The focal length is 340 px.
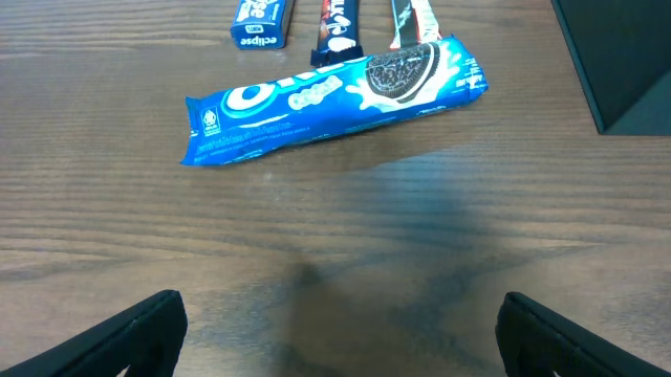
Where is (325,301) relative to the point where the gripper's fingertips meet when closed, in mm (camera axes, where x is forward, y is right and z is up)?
(81, -5, -25)

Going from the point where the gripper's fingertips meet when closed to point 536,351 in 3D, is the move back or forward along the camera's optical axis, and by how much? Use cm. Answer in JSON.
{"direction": "back", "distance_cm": 1.8}

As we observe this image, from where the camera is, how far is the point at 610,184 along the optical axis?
0.20 metres

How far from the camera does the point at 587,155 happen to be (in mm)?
205

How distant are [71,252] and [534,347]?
23.7 centimetres

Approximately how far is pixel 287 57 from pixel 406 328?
0.21 meters

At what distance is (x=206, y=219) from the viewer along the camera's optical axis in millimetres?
204

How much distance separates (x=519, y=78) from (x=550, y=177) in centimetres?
8.1

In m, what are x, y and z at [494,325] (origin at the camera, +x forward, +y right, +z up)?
(0.165, 0.077, -0.067)

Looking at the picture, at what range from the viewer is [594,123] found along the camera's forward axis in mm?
216

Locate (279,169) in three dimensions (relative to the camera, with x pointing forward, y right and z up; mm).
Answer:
(217, -37, 13)

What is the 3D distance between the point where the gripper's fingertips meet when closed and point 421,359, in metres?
0.09

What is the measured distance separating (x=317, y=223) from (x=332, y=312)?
0.164 feet

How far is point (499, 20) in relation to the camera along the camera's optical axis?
268mm

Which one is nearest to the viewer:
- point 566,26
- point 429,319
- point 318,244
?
point 429,319

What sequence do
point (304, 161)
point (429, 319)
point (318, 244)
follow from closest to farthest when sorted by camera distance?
point (429, 319), point (318, 244), point (304, 161)

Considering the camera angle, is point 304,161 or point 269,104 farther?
point 304,161

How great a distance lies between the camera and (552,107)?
224 millimetres

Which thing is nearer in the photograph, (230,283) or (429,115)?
(230,283)

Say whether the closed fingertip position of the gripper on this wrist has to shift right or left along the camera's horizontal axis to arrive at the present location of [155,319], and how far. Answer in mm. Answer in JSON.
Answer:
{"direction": "left", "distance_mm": 43}

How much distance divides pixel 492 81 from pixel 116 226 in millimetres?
265

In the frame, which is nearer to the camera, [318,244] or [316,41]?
[318,244]

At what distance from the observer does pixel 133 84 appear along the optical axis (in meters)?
0.26

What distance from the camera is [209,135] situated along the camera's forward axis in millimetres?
193

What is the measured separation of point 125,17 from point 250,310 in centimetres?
29.4

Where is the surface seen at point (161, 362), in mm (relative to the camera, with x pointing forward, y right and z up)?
(85, -44, -44)

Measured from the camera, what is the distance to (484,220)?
191mm
